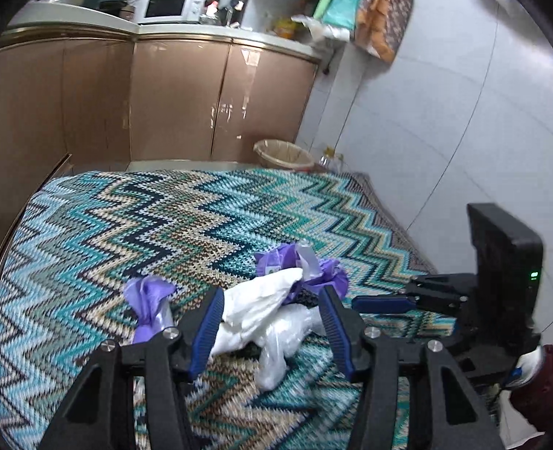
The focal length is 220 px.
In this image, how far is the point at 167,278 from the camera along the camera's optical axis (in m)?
0.18

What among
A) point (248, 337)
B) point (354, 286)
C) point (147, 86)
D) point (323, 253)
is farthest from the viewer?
point (147, 86)

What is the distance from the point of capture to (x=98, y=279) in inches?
5.99

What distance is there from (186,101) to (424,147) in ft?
3.40

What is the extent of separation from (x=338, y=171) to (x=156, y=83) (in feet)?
3.28

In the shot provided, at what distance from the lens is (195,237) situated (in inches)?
8.90

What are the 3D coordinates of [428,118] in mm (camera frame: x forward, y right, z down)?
(587, 535, -375)

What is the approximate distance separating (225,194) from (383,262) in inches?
9.14

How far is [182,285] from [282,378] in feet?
0.38

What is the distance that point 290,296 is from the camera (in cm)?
18.4

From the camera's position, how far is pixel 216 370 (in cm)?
13.5

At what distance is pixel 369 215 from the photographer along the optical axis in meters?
0.36

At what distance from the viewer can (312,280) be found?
189mm

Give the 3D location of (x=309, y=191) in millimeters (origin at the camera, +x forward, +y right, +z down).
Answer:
(360, 54, -55)

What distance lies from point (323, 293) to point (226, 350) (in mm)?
83

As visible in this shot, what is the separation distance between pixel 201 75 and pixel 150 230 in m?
0.95

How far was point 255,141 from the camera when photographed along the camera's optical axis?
45.67 inches

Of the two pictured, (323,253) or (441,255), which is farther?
(441,255)

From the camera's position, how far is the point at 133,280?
134 mm

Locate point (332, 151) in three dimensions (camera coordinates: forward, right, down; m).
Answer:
(1.014, 0.270, -0.353)

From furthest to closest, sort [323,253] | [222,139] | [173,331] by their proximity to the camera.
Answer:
[222,139] > [323,253] > [173,331]

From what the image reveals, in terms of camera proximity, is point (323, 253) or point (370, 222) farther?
point (370, 222)

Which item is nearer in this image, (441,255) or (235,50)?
(441,255)
